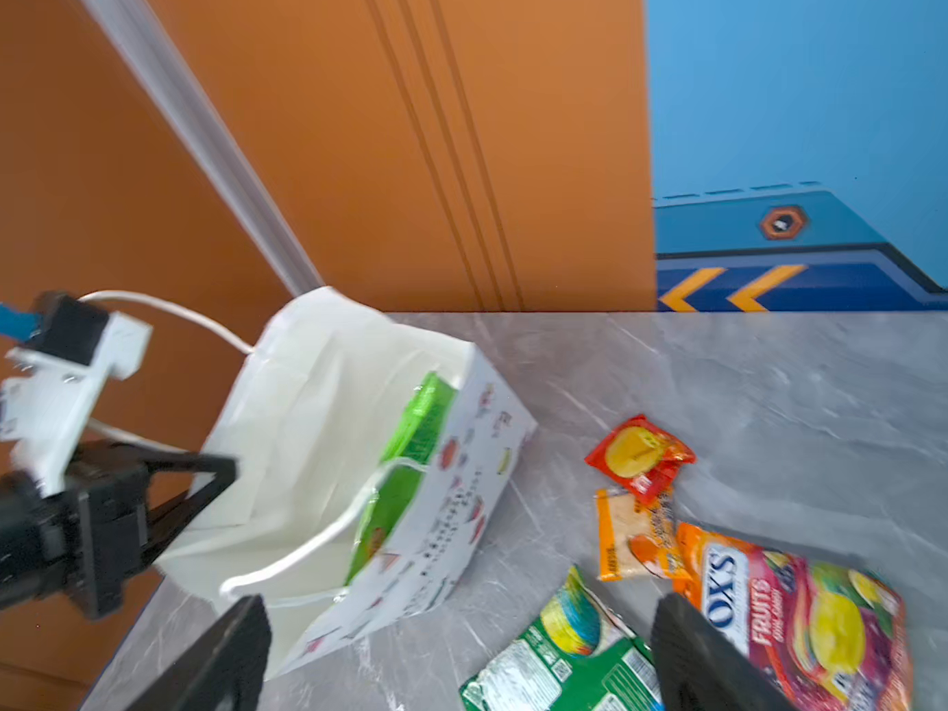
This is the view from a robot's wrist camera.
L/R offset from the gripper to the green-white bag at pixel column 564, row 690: Right 90 mm
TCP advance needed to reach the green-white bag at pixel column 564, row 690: 160 mm
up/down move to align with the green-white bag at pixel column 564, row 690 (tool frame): Down 314 mm
